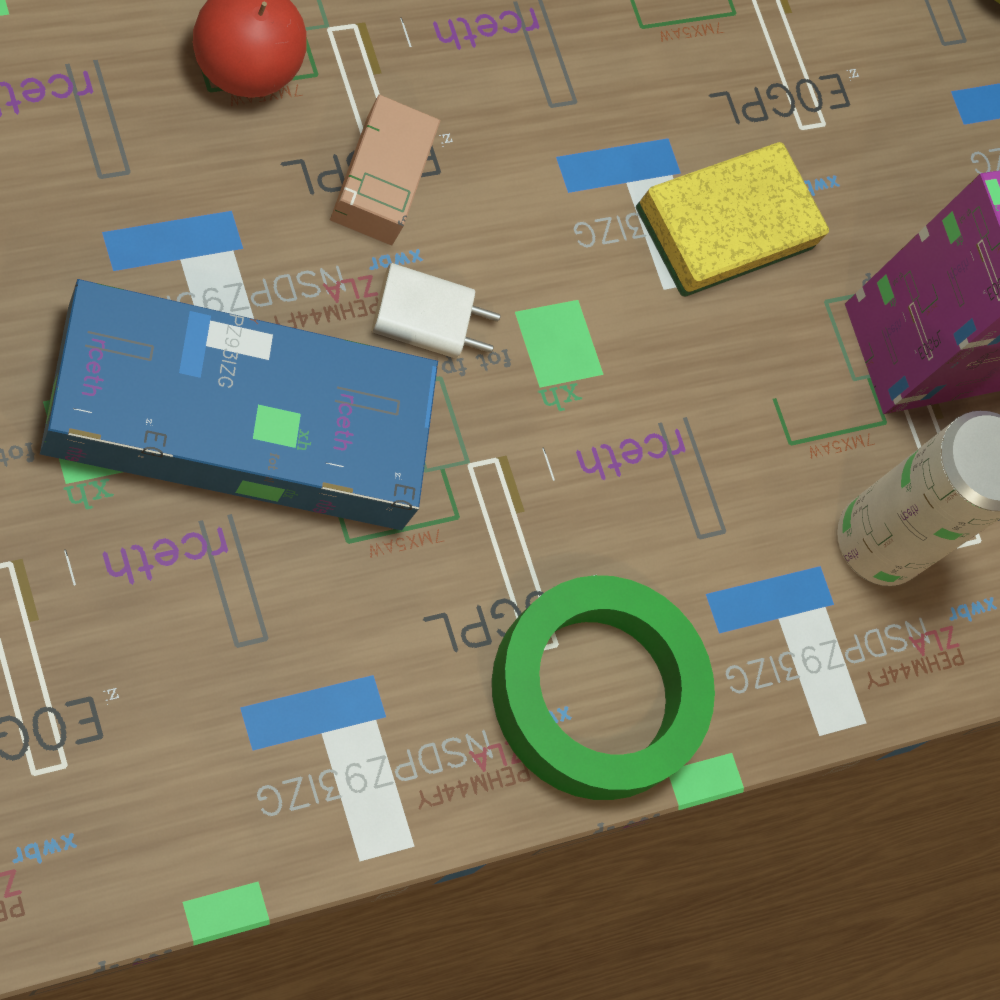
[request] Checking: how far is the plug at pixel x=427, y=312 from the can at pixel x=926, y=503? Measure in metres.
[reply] approx 0.28 m
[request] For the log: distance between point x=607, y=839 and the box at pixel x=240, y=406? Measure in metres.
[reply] Roughly 0.93 m.
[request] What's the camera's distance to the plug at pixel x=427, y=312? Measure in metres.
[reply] 1.29 m from the camera.
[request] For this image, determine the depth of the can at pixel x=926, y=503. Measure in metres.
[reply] About 1.24 m from the camera.
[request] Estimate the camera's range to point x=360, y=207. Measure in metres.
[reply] 1.29 m, roughly.
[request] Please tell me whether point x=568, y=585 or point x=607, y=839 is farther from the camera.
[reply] Point x=607, y=839 is further.
